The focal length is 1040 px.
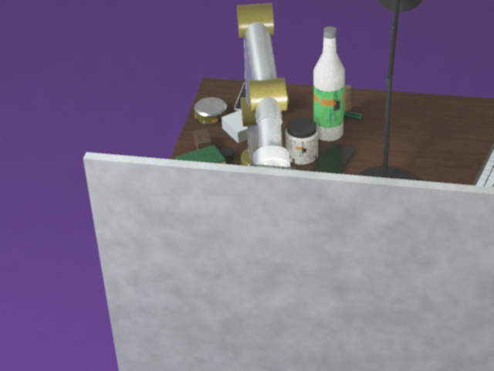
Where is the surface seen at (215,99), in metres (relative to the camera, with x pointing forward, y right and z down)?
(2.748, -0.083, -0.227)

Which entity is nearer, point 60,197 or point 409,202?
point 409,202

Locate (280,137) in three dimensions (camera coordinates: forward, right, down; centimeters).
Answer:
(213.7, 6.9, -9.8)

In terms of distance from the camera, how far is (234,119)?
8.763ft

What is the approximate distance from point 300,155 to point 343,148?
126mm

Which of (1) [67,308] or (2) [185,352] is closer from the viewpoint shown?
(2) [185,352]

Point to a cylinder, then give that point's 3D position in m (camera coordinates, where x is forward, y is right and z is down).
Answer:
[347, 97], at (2.703, 0.262, -0.228)

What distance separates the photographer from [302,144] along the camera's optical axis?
2525 mm

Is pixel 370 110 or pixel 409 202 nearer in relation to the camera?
pixel 409 202

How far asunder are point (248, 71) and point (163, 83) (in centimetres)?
230.9

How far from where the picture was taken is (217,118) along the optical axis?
2.705 metres

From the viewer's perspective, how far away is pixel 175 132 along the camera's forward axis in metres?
4.329

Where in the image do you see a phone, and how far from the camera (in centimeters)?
(334,159), 256.8 centimeters

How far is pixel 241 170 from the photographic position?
1.934m

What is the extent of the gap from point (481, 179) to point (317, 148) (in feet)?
1.318

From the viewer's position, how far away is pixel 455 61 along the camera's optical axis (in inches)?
184.27

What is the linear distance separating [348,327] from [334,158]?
565 millimetres

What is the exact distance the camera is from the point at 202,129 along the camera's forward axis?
2633 mm

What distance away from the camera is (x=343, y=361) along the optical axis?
219.8 centimetres
